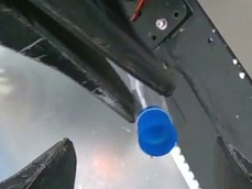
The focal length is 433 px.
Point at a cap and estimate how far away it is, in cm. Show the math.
Position in the image: (155, 133)
Edges: (155, 106), (158, 157)
Span in pixels = sqrt((158 - 155)**2 + (157 - 106)**2) = 51 px
Real span ~ 1.7 cm
Distance from the camera = focal length * real span / span in pixels = 433 * 1.7 / 51 = 14.4 cm
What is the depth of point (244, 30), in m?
0.454
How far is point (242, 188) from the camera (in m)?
0.105
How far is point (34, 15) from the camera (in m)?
0.140
